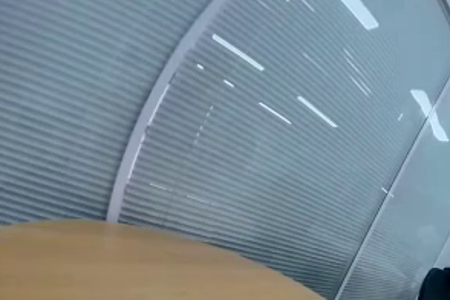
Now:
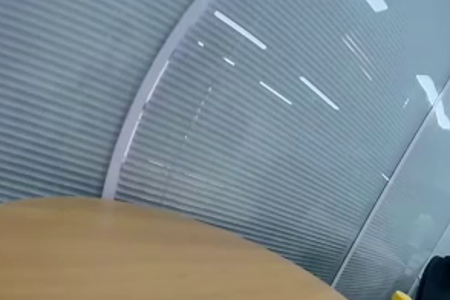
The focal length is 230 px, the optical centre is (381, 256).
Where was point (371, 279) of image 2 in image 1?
[373, 294]
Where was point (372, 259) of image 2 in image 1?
[374, 273]
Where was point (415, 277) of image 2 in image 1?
[417, 290]
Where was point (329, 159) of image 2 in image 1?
[326, 178]
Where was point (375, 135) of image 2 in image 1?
[371, 152]
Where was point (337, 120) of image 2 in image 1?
[332, 139]
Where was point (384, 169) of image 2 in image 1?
[383, 182]
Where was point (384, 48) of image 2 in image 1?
[375, 66]
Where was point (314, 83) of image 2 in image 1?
[311, 101]
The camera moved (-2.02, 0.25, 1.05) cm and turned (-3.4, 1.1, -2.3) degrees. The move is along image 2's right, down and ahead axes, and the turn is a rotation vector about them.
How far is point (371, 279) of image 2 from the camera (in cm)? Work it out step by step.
Same point in image 1: (373, 294)
Lens distortion: small
Corrected for the turn = (373, 294) rotated by (3.4, -1.1, 2.3) degrees = (367, 280)
Parallax in x = 367 - 371 = -4 px, too small to triangulate
Depth by eye ~ 158.7 cm
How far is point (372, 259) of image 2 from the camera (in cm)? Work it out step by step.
Same point in image 1: (374, 273)
Lens distortion: small
Corrected for the turn = (374, 273) rotated by (3.4, -1.1, 2.3) degrees = (369, 259)
Parallax in x = 369 - 372 = -3 px, too small to triangulate
Depth by eye ~ 148.0 cm
